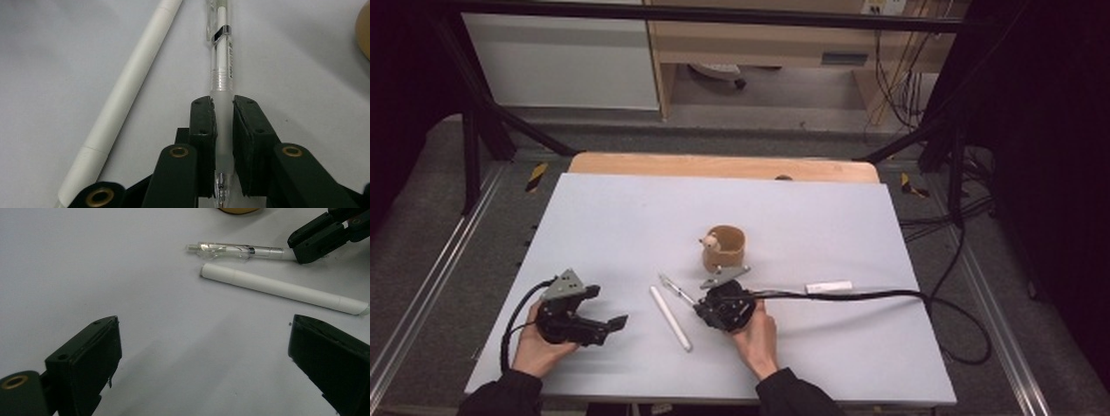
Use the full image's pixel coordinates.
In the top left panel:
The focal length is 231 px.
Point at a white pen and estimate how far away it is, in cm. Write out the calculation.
Pixel: (132, 79)
Edges: (110, 91), (132, 102)
Size in pixels = sqrt((132 - 110)^2 + (102 - 91)^2) = 25 px
True size ≈ 1.2 cm
Distance = focal length * true size / size in pixels = 231 * 1.2 / 25 = 11.1 cm
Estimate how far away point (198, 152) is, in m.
0.073
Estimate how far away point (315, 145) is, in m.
0.106
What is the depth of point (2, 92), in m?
0.139
